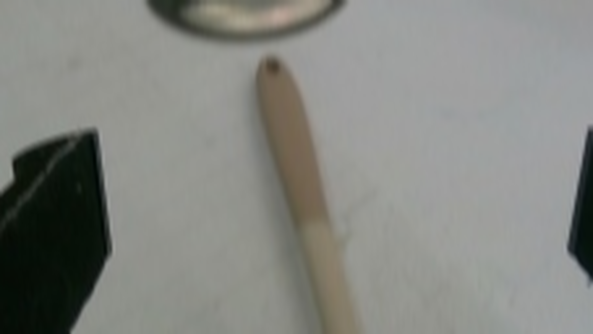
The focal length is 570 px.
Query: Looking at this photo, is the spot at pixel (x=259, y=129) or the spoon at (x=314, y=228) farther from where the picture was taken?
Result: The spot at pixel (x=259, y=129).
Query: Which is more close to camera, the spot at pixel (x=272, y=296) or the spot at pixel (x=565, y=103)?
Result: The spot at pixel (x=272, y=296).
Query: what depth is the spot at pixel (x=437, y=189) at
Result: 27.8cm.
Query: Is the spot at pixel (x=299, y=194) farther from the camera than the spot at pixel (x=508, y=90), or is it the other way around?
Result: The spot at pixel (x=508, y=90).
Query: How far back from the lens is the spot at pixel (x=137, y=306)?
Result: 24.2cm.
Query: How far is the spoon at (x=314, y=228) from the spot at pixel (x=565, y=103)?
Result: 16.5cm.
